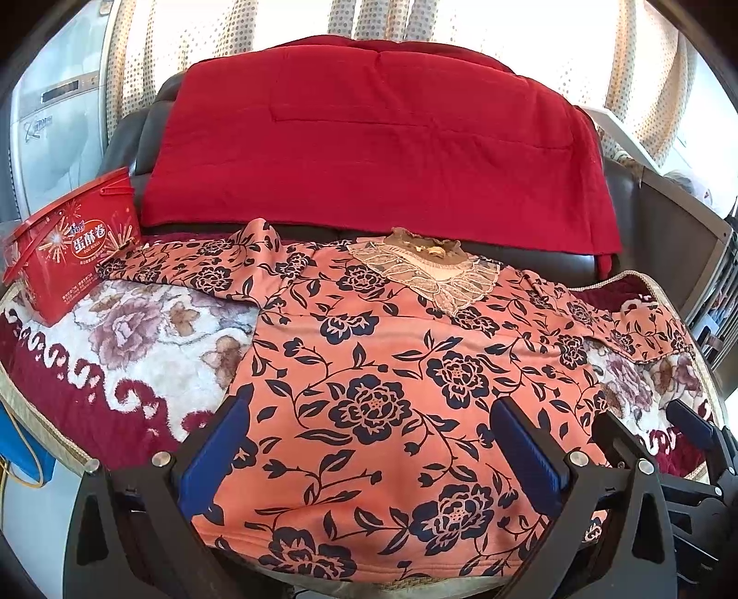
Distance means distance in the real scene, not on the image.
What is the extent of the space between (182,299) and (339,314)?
222 millimetres

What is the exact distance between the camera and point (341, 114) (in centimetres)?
49.8

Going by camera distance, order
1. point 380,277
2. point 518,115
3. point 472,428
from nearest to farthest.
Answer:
point 472,428, point 380,277, point 518,115

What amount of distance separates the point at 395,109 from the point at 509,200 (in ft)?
1.035

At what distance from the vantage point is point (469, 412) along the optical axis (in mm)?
251

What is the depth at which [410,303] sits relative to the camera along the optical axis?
0.352 m

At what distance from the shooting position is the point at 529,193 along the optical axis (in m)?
0.509

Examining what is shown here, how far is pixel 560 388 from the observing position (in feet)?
0.912

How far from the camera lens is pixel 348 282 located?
1.329ft

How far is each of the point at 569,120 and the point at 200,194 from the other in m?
0.907

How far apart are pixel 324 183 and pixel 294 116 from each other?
0.188 meters

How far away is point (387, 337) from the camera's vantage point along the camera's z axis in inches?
11.86

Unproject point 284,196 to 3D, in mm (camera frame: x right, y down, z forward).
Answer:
(-170, -240, 522)

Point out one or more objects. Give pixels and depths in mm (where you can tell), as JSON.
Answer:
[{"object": "red box", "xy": [69, 258]}, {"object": "flowered blanket", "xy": [116, 332]}, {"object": "orange floral blouse", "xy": [397, 383], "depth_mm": 261}]

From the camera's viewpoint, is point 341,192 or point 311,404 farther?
point 341,192

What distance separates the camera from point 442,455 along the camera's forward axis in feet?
0.684

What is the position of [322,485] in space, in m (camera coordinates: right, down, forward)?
(-0.036, 0.135, 0.194)

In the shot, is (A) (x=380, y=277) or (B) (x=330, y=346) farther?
(A) (x=380, y=277)
